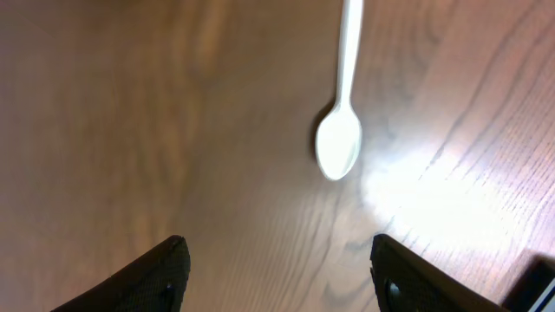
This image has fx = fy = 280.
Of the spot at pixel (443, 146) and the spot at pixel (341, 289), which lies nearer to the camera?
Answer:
the spot at pixel (443, 146)
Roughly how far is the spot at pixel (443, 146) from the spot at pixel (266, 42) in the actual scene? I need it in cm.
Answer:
approx. 18.8 centimeters
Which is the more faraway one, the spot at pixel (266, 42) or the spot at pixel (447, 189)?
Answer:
the spot at pixel (447, 189)
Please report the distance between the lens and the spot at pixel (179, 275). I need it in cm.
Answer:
approx. 8.8 centimeters
